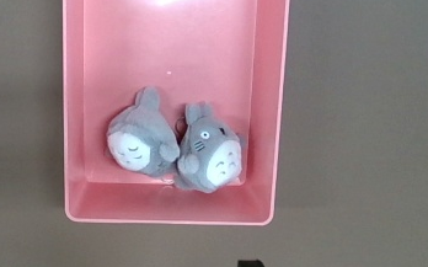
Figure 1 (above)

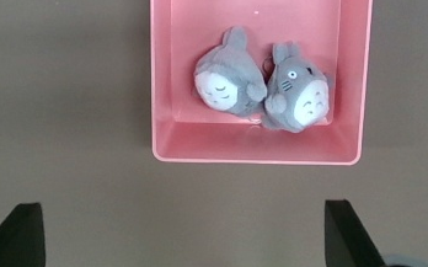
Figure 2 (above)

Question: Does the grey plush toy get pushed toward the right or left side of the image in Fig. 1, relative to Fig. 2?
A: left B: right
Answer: A

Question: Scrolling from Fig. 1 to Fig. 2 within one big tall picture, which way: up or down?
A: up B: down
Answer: B

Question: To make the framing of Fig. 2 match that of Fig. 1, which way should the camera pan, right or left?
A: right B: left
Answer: A

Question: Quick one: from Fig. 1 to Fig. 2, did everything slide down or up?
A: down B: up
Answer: B

